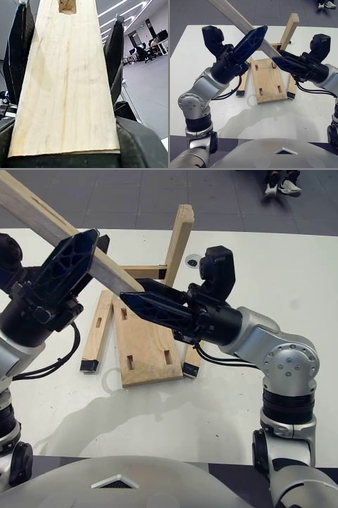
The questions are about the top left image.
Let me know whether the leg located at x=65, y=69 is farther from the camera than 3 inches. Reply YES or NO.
YES

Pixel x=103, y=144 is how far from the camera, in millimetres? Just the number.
74

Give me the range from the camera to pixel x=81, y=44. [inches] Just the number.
4.3

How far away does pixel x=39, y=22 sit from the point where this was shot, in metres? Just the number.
0.118

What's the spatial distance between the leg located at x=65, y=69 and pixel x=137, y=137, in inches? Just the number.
1.8

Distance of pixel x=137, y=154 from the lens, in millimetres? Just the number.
62

